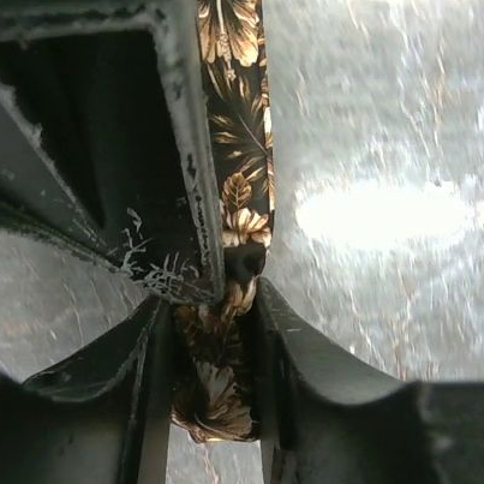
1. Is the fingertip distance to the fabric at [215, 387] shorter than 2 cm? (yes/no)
No.
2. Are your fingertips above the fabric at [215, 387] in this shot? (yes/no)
Yes.
